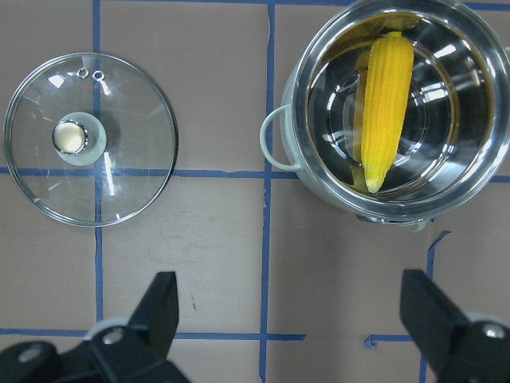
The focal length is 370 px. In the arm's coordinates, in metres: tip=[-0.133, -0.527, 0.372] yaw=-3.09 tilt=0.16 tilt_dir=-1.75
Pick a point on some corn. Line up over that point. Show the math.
Corn: pixel (390, 61)
Where the gripper would land: (267, 203)
Error right in the image ≈ 0.141 m
Error up in the image ≈ 0.168 m
Image right, in the arm's axes = (cos(yaw), sin(yaw)) = (cos(-3.09), sin(-3.09)) = (-0.999, -0.052)
Image up, in the arm's axes = (-sin(yaw), cos(yaw)) = (0.052, -0.999)
Move = error right × image right + error up × image up = 0.141 × (-0.999, -0.052) + 0.168 × (0.052, -0.999) = (-0.132, -0.175) m
Goal = tip + move = (-0.133, -0.527) + (-0.132, -0.175) = (-0.265, -0.702) m
Length of the move = √((-0.132)² + (-0.175)²) = 0.219 m
Lined up before the move (within 0.02 m)? 0.219 ≥ 0.02, so no
